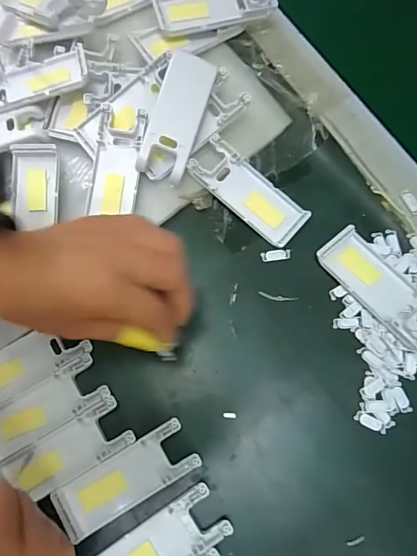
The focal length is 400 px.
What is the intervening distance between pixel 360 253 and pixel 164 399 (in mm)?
196

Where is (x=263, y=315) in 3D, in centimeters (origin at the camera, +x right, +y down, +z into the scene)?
(4.4, 3.1, 32.5)

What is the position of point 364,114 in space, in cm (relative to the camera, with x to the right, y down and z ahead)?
(13.6, -14.1, 37.0)

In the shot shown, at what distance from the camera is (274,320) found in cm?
32.3

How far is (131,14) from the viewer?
0.394 m

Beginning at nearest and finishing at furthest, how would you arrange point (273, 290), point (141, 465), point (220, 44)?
point (141, 465), point (273, 290), point (220, 44)

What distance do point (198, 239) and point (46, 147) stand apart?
0.472 feet

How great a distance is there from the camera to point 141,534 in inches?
10.64

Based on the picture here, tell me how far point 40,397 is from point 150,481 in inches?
4.22

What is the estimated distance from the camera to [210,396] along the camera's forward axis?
1.006 feet

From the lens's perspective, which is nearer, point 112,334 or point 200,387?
point 112,334

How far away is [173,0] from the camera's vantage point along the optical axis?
381 mm

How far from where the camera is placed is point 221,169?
350mm

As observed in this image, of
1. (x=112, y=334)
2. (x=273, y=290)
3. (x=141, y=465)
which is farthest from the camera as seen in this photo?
(x=273, y=290)

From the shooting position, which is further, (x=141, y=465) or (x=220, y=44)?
(x=220, y=44)

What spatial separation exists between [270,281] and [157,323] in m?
0.119

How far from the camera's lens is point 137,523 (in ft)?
0.891

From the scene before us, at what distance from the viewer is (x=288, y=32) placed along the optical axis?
15.47 inches

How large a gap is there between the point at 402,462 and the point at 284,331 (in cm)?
12.8

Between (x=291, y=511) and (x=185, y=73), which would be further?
(x=185, y=73)

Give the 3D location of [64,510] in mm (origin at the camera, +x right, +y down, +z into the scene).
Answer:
(-104, 169, 271)

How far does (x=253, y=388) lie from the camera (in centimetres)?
30.7

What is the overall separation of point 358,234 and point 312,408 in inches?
5.74
